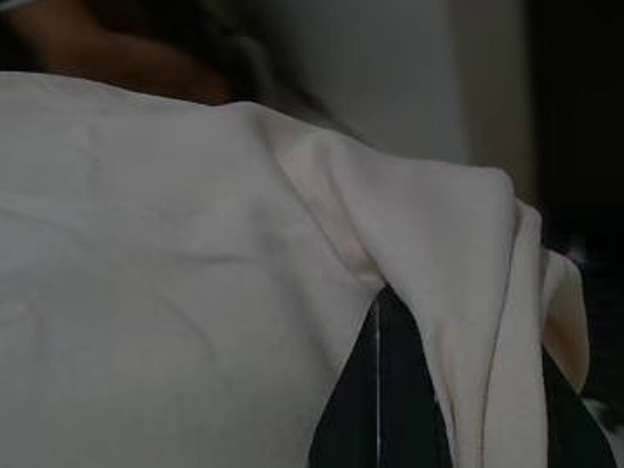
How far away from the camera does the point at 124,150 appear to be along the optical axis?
0.160 m

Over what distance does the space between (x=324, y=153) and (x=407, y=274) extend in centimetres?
4.3

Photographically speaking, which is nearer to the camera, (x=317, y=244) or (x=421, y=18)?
(x=317, y=244)

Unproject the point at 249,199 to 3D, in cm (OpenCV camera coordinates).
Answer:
(-1.2, -0.7, 13.7)

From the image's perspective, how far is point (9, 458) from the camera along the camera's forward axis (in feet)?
0.305

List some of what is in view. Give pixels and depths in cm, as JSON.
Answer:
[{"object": "cloth", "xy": [491, 289], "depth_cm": 9.1}]

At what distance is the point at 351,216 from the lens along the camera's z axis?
0.112 meters

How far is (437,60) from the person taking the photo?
908 millimetres

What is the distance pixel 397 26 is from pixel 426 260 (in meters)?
0.903

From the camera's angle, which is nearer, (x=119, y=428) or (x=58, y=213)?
(x=119, y=428)

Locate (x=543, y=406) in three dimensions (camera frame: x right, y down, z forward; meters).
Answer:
(0.025, 0.018, 0.075)

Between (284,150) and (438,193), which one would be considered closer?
(438,193)

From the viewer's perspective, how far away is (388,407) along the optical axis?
80mm

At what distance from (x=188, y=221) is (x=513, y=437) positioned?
0.079 m

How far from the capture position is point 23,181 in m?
0.151

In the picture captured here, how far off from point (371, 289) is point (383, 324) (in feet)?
0.068

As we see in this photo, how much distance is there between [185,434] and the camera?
9.4cm

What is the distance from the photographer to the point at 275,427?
0.313 feet
